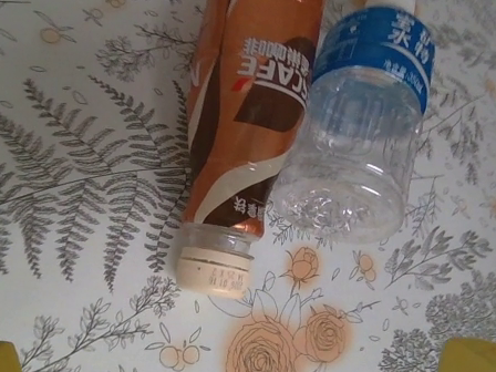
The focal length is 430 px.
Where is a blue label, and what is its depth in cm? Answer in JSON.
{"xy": [388, 40], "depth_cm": 21.7}
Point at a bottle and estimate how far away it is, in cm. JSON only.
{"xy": [252, 62], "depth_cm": 18.2}
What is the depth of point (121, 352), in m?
0.18
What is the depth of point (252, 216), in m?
0.19
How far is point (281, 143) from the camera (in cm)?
19.1
